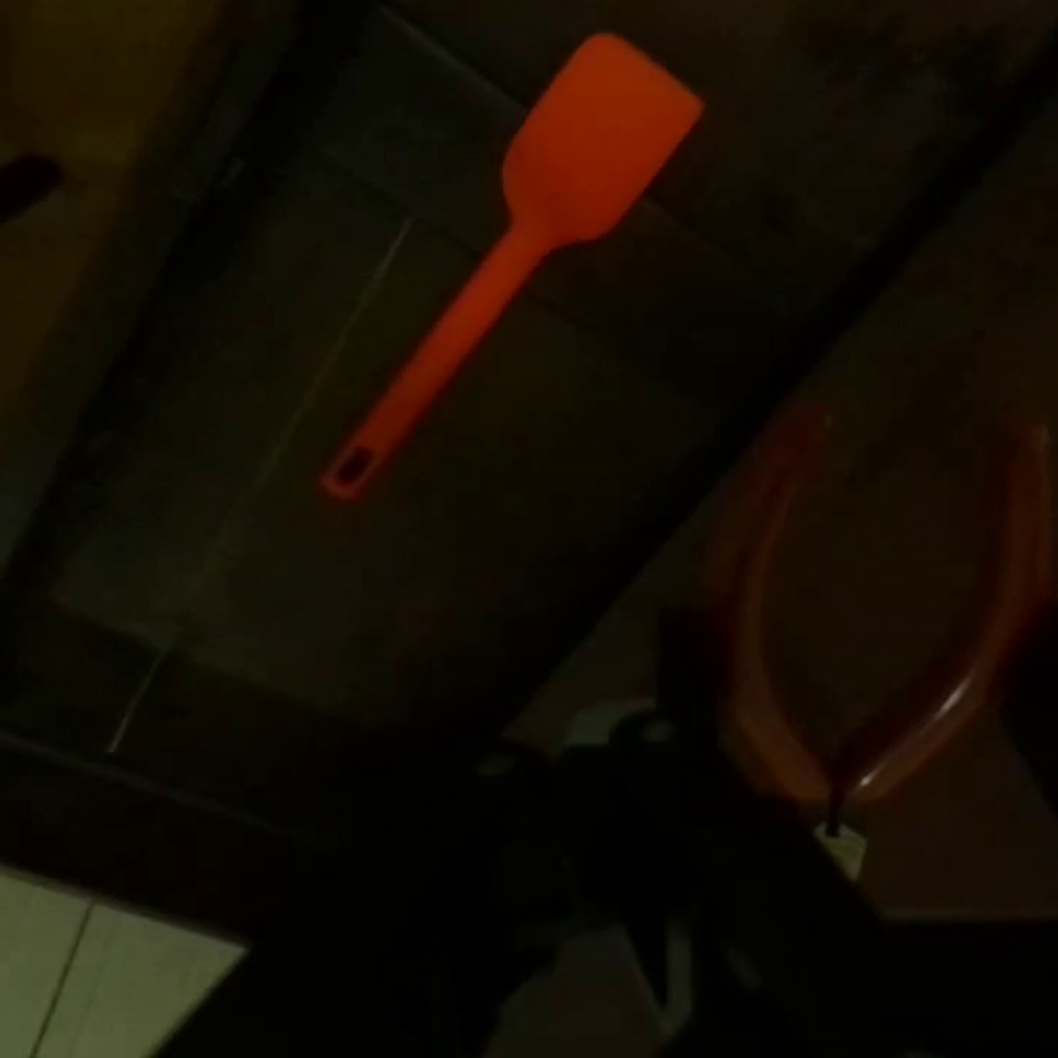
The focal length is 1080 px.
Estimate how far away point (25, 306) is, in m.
1.211
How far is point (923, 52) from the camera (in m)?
0.467
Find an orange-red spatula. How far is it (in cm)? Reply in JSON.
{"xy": [612, 119], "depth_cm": 46.1}
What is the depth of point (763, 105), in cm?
47.1
